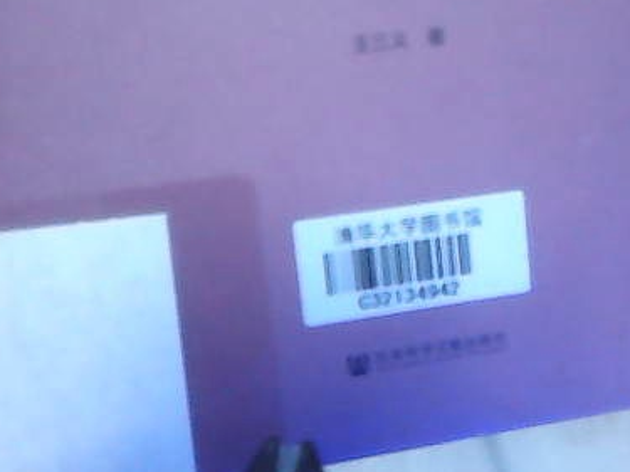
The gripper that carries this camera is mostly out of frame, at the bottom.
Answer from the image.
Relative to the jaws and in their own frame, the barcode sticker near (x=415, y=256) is 17 mm right, 3 mm up and 37 mm forward.
